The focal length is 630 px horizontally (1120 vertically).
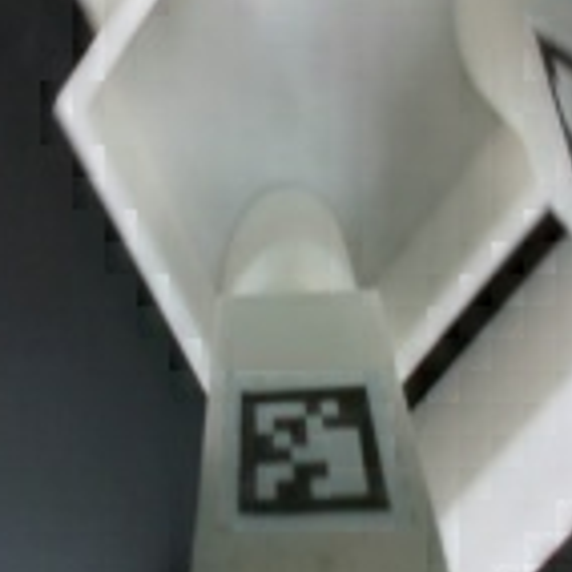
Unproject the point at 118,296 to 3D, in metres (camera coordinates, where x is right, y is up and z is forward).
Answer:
(-0.042, -0.001, 0.158)

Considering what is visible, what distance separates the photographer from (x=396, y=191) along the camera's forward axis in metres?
0.16

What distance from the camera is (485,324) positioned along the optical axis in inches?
6.49

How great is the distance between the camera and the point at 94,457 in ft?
0.54

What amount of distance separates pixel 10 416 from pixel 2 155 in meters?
0.04

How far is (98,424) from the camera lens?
0.16 meters

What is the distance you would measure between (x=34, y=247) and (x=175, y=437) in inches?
1.74

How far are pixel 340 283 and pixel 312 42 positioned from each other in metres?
0.03

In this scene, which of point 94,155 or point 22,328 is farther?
point 22,328

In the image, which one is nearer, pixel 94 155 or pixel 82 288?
pixel 94 155

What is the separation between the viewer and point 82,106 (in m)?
0.13

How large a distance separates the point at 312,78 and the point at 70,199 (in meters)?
0.06

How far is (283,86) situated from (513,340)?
0.06 m

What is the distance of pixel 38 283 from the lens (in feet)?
0.51

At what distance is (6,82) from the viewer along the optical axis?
0.15 m

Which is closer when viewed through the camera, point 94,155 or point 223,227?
point 94,155

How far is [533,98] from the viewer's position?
0.394 feet

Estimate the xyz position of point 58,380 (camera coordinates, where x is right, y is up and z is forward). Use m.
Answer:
(-0.058, -0.014, 0.161)

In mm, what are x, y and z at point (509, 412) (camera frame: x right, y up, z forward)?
(49, -16, 140)

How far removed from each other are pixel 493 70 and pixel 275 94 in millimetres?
48

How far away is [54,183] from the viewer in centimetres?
15.2
